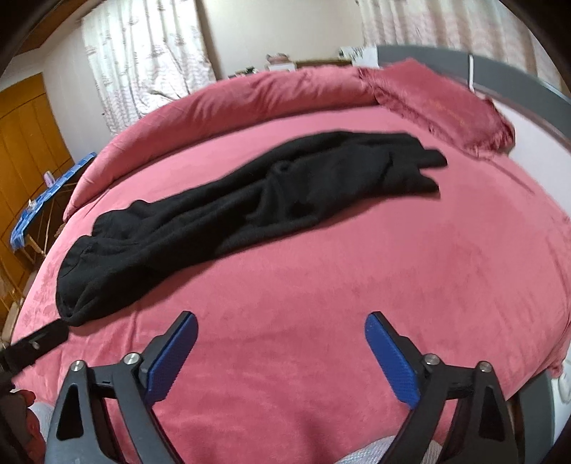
Work out which of the surface at [101, 248] and the surface at [176, 125] is closer to the camera.
=> surface at [101, 248]
Next: the surface at [395, 100] or the surface at [468, 293], which is closer to the camera?
=> surface at [468, 293]
If you measured from the camera, how much farther would the surface at [381, 243] be than the surface at [339, 432]? (in centimetres) Digits only.
=> 14
How far away does the surface at [371, 387] sit from the point where this was shot? (in centimetres) Digits only.
=> 17
How far does the surface at [468, 293] sit from the surface at [101, 248]? (in centimetres) Digits only.
=> 62
What is the distance between the surface at [339, 432] and the surface at [395, 100], measured point to point? (in centimetres) Digits only.
=> 111
